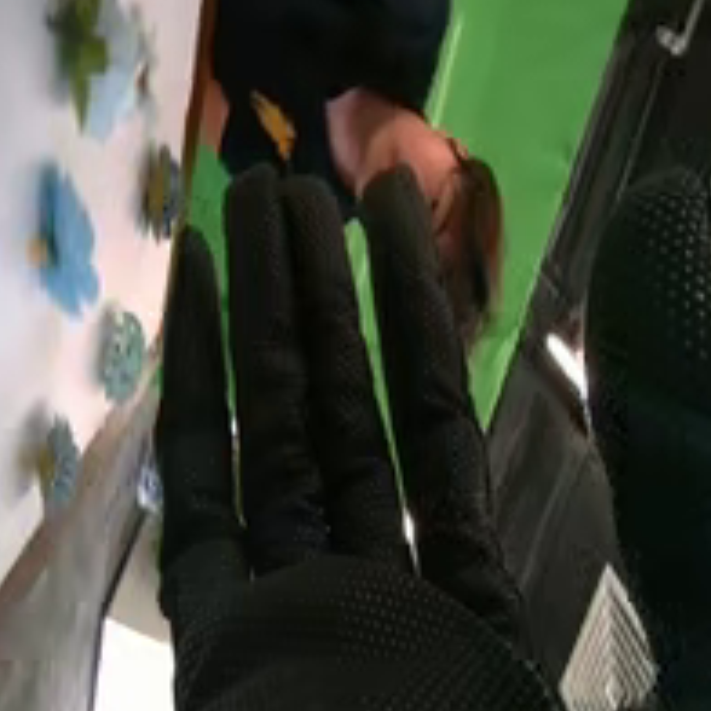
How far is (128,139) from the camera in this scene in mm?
298

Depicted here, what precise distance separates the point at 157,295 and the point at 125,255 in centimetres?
8.9

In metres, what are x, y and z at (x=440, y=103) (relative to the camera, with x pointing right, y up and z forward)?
(0.268, 0.448, 1.308)

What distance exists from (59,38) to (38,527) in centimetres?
18.5

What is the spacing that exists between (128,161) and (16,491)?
14.9 centimetres

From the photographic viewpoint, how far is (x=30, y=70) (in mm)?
188

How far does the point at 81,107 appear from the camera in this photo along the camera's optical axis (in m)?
0.212

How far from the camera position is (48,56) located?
7.81 inches

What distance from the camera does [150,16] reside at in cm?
29.6

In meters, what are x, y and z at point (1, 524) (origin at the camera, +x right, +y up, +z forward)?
(-0.208, -0.056, 0.231)

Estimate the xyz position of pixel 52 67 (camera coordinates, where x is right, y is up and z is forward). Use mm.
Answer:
(-154, 82, 202)

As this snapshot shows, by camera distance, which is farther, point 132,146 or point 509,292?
point 509,292

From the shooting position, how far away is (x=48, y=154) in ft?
0.696

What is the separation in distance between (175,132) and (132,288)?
0.097m

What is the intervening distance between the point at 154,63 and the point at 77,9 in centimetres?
11.1

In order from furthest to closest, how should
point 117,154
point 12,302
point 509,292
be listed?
point 509,292 → point 117,154 → point 12,302

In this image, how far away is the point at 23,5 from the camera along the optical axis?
0.177 m

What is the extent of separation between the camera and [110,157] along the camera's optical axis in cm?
27.6

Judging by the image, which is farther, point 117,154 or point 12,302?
point 117,154

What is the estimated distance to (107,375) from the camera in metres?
0.316

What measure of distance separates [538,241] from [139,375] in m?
1.368

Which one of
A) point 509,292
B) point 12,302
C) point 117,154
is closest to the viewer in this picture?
point 12,302

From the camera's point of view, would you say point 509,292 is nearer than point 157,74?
No
